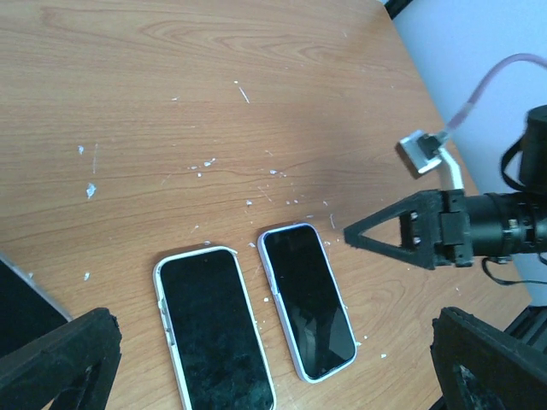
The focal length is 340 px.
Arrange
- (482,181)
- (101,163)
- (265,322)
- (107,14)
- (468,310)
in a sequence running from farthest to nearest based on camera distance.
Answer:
1. (482,181)
2. (468,310)
3. (107,14)
4. (265,322)
5. (101,163)

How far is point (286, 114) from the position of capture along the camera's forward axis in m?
0.443

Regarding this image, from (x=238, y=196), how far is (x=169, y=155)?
80 mm

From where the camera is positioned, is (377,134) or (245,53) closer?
(245,53)

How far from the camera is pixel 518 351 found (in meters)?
0.065

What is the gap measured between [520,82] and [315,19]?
406 millimetres

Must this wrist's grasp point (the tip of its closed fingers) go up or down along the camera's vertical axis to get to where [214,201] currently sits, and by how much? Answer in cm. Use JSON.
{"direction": "up", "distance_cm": 4.0}

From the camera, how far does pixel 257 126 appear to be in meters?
0.405

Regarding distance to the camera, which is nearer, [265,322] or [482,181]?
[265,322]

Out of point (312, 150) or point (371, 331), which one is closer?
point (371, 331)

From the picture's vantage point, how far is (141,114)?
1.073 ft

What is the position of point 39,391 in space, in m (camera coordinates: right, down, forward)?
(-0.045, 0.036, 0.064)

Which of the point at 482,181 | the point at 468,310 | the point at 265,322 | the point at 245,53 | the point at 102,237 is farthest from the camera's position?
the point at 482,181

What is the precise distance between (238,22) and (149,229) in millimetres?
325

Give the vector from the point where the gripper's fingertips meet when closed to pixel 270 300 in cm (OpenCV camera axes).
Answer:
(-0.2, 5.8, 23.5)

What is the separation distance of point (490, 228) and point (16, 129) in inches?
15.76

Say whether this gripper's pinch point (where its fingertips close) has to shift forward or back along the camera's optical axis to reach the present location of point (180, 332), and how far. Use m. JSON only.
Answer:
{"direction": "forward", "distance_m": 0.168}

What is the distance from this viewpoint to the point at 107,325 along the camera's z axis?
0.089 metres

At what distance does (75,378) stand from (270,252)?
0.262 metres

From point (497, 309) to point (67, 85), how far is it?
66.9 cm

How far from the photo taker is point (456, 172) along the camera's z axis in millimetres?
300

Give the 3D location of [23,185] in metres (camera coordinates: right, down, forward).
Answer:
(-0.189, -0.015, 0.252)

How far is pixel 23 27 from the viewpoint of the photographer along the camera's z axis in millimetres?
296

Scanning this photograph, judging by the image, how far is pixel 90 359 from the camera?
8.0 centimetres

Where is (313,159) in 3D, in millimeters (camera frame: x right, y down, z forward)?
(55, -61, 437)

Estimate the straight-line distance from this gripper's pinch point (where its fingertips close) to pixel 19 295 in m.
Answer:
0.210

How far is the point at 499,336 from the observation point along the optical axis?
0.232 ft
